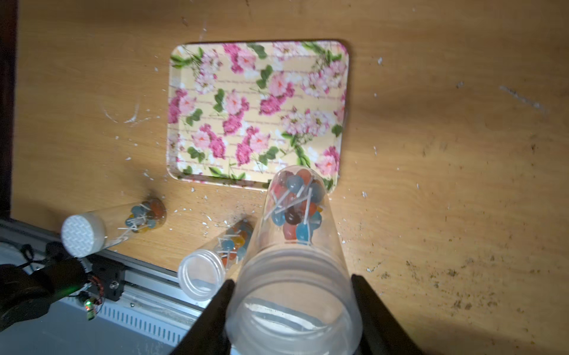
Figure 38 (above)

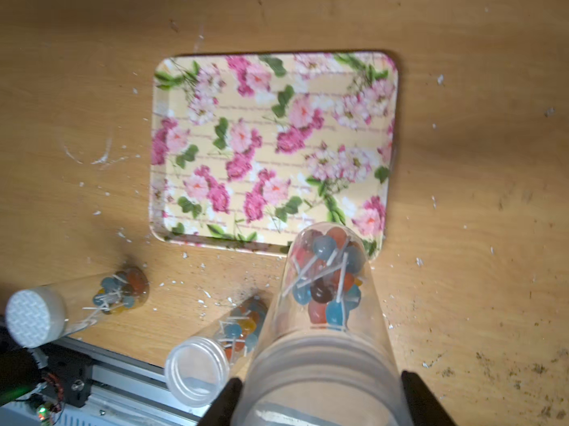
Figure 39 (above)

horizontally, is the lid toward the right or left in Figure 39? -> left
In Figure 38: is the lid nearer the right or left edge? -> left
